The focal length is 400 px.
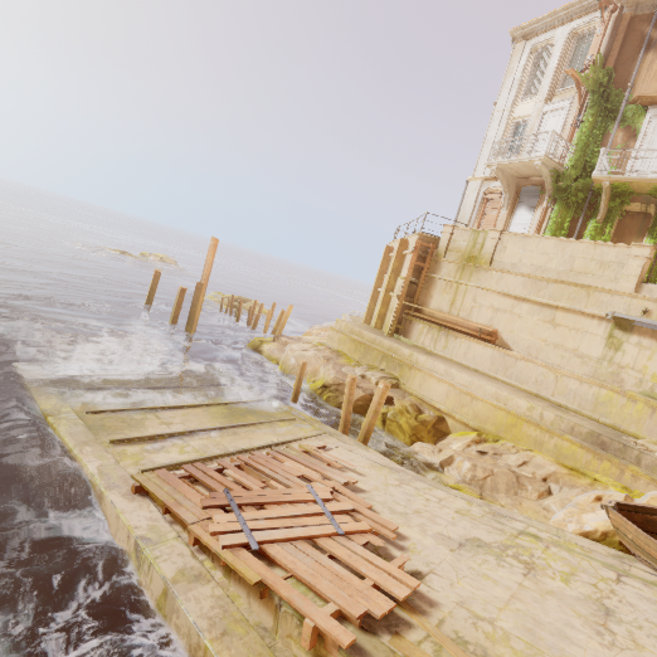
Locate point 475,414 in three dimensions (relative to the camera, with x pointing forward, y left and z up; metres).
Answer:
(13.70, -5.06, -2.98)

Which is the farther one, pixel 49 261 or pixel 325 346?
pixel 49 261

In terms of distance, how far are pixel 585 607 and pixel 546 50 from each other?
85.1 ft

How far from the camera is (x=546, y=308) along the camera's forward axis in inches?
564

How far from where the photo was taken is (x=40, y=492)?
7979 millimetres

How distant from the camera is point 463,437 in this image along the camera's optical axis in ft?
43.6

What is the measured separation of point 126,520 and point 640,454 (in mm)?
11853

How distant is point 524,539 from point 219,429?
7742mm

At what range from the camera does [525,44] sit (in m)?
22.3

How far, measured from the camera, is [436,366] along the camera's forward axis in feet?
50.4

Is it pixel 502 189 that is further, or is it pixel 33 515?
pixel 502 189

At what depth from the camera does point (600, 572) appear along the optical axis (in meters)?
6.81

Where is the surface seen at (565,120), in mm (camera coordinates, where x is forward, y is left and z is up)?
(19268, -11581, 10131)

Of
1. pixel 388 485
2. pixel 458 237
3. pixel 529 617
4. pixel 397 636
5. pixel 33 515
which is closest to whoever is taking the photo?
pixel 397 636

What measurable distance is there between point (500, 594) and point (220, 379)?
39.9 feet

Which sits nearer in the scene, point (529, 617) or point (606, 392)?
point (529, 617)

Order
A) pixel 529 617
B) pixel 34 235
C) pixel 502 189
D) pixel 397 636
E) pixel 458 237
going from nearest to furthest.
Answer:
pixel 397 636
pixel 529 617
pixel 458 237
pixel 502 189
pixel 34 235

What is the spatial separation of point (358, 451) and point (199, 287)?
13.3 meters

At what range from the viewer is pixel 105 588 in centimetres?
639

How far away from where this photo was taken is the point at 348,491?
27.8ft

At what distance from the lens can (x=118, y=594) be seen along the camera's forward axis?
20.7 ft

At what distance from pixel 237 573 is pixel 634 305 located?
43.7 ft

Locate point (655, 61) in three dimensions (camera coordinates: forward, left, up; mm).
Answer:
(16616, -13840, 11304)
